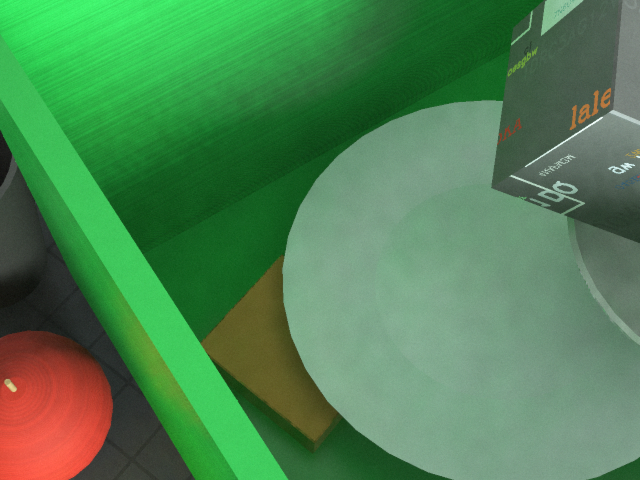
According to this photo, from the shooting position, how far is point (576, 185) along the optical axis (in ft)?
1.07

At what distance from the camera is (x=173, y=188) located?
1.456ft

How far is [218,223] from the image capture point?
1.609 feet

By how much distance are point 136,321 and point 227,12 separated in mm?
158

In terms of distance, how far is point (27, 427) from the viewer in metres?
0.38

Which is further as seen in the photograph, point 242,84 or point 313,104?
point 313,104

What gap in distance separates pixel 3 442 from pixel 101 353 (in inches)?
3.42

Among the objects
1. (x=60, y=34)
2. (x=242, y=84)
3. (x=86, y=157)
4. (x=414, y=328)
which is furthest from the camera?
(x=414, y=328)

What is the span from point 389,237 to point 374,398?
0.09 metres

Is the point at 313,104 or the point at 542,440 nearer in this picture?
the point at 542,440

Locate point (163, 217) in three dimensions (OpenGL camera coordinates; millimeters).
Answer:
(-78, 11, -461)

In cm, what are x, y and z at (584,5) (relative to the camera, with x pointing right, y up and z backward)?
(9.0, 8.0, -31.6)

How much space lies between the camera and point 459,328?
0.44 metres

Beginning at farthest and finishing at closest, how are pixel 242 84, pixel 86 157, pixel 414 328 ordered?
pixel 414 328, pixel 242 84, pixel 86 157

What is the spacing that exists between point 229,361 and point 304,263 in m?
0.06

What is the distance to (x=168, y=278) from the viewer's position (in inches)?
18.72

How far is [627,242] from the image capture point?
0.43 meters

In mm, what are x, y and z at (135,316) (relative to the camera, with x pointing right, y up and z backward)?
(-48, -20, -239)

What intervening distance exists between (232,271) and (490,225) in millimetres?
134

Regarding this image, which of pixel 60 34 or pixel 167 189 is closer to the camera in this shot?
pixel 60 34

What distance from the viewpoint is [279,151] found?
1.569 ft

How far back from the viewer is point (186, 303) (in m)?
0.47

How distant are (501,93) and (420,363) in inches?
7.29
